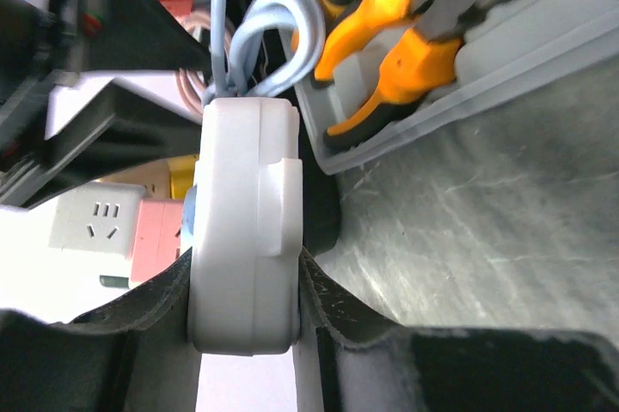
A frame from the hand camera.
Is the white adapter located at column 248, row 199 small enough across to fit a 3 inches opening? (yes/no) Yes
Given the white adapter located at column 248, row 199 and the socket located at column 97, row 209, return the one closer to the camera. The white adapter
How much length does the white adapter located at column 248, row 199 have? A rough figure will do. 3 inches
